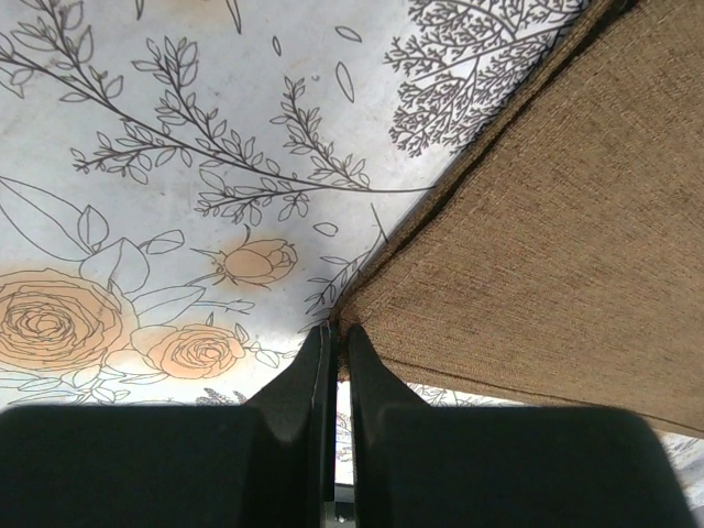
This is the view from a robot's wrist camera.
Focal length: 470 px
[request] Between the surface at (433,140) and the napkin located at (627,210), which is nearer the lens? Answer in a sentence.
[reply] Between the napkin located at (627,210) and the surface at (433,140), the one closer to the camera is the surface at (433,140).
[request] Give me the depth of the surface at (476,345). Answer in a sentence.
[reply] From the lens, the surface at (476,345) is about 177 millimetres away.
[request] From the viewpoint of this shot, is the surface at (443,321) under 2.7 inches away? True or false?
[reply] False.
